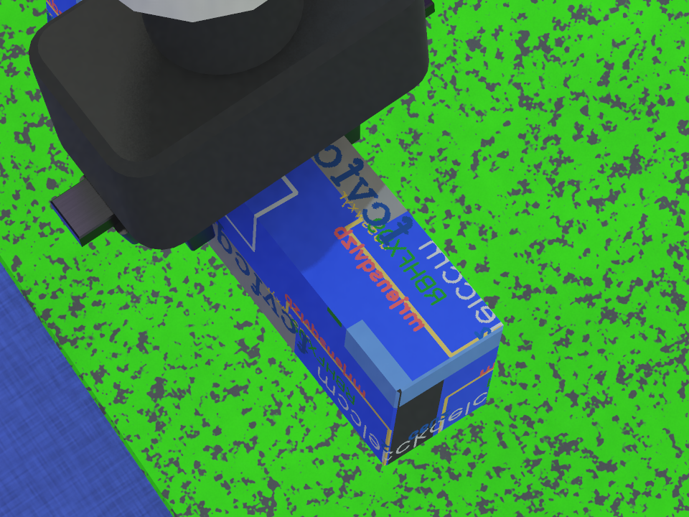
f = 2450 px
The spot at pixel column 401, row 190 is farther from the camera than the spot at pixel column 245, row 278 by 31.5 cm.
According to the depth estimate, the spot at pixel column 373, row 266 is 73.3 cm from the camera.
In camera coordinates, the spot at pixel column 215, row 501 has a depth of 109.9 cm.
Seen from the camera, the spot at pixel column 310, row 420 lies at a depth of 109.7 cm.
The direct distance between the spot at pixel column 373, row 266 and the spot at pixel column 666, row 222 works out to 38.5 cm.
